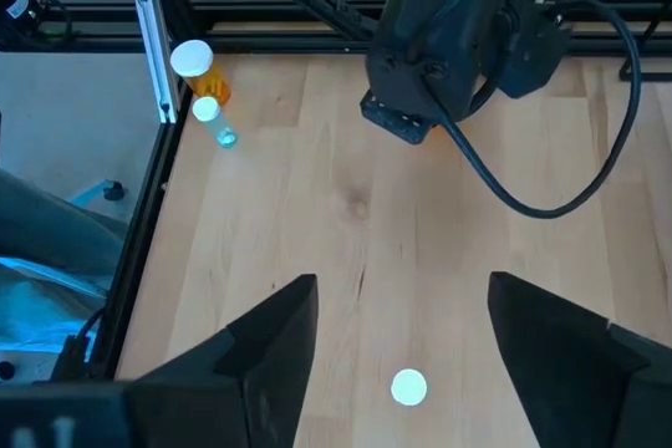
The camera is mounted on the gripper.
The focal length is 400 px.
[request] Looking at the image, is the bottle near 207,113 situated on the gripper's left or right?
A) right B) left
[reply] B
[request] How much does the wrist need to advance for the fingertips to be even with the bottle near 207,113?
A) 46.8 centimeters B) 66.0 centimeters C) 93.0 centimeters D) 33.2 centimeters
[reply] D
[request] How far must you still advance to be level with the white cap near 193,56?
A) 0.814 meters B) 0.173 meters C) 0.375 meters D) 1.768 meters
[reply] C
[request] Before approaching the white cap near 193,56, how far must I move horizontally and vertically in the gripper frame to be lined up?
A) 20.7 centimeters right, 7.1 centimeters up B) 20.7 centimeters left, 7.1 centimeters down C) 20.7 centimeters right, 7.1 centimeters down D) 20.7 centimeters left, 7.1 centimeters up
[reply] D
